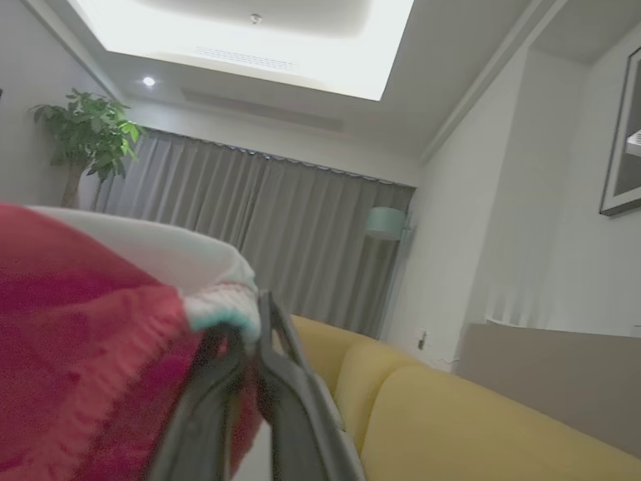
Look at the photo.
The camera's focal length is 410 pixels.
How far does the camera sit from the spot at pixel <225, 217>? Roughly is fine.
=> ~3.9 m.
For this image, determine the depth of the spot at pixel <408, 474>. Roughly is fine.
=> ~0.9 m.
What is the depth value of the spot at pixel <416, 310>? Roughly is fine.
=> ~2.7 m.
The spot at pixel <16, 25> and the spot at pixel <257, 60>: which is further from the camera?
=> The spot at pixel <257, 60>.
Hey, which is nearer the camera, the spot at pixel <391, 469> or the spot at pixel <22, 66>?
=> The spot at pixel <391, 469>.
